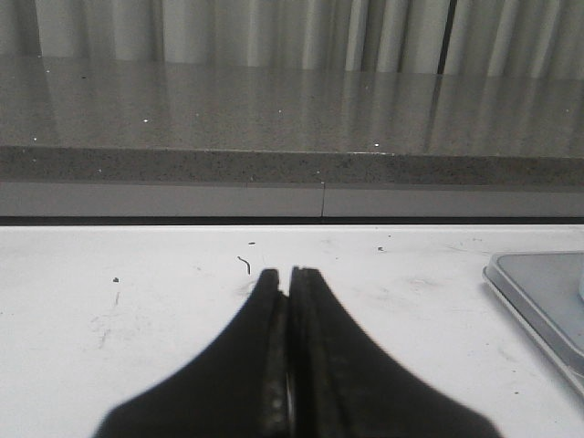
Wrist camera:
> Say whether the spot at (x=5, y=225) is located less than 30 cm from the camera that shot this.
No.
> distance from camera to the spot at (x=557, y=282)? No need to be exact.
40 cm.
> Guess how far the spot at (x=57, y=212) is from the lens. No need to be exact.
52 cm.
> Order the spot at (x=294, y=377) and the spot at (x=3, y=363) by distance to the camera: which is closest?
The spot at (x=294, y=377).
